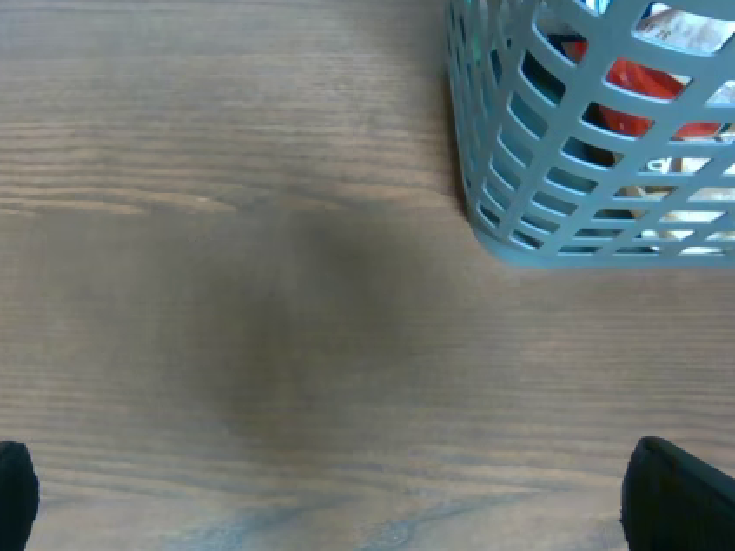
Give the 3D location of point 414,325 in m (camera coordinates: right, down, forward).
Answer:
(0.027, 0.031, 0.351)

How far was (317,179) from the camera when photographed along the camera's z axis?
1.277ft

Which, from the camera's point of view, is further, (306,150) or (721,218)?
(306,150)

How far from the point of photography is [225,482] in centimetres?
30.4

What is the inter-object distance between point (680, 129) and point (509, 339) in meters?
0.162

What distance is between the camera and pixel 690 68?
183mm

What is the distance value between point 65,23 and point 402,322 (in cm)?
36.4

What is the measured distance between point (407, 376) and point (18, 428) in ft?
0.751

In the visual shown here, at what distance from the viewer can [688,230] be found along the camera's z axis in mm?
305

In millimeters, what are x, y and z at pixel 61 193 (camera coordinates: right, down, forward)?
(-212, -57, 368)

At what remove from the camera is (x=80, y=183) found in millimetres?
373

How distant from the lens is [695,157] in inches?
9.01

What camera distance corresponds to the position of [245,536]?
11.58 inches

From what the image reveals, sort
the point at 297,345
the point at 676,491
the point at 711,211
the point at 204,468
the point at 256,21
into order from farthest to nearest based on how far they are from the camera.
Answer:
the point at 256,21 > the point at 297,345 > the point at 204,468 > the point at 711,211 > the point at 676,491

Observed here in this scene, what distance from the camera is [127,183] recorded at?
376 mm

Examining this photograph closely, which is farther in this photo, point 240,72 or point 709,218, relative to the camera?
point 240,72

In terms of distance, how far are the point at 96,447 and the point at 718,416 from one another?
13.99 inches

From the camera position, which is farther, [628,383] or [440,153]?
[440,153]

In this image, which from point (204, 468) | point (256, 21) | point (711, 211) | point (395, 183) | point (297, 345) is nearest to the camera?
point (711, 211)

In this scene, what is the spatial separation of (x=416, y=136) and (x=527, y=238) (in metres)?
0.125

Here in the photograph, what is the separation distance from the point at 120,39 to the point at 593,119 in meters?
0.364

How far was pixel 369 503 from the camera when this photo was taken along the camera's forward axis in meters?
0.307

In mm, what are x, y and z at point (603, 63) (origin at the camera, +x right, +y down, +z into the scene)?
(76, -69, 192)
